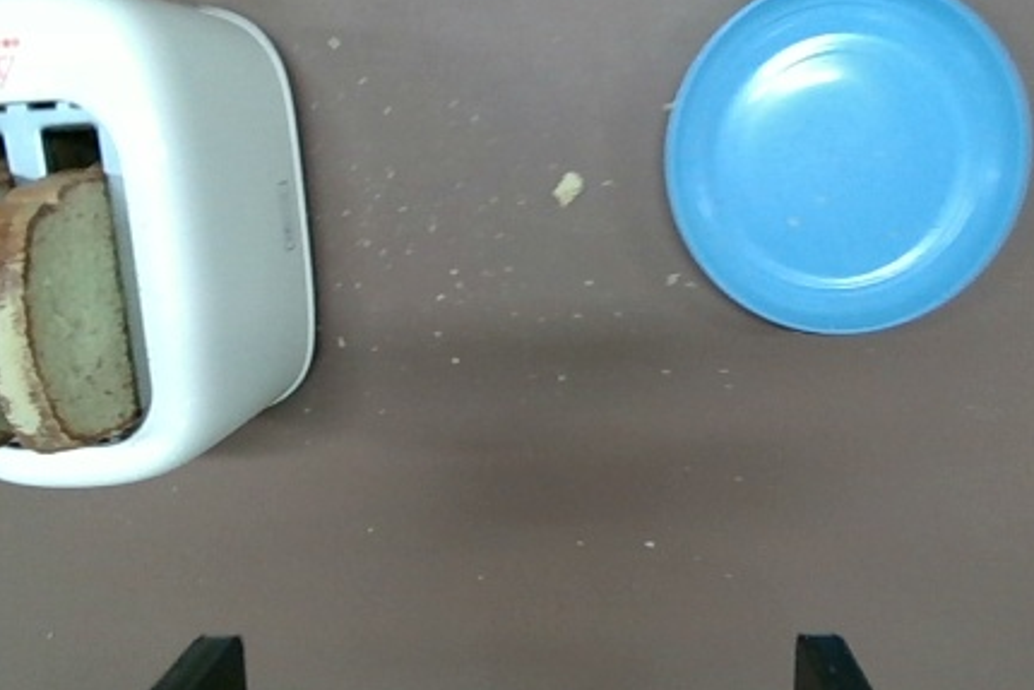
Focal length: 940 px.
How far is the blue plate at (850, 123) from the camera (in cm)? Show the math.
Physical span ≈ 20.0 cm
Edges: (667, 152), (1030, 152)
Span in pixels = 1030 - 667 = 363 px
Distance = focal length · physical span / span in pixels = 940 · 20.0 / 363 = 51.8 cm
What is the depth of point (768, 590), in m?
0.588
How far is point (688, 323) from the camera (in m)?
0.559
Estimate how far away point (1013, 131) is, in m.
0.511
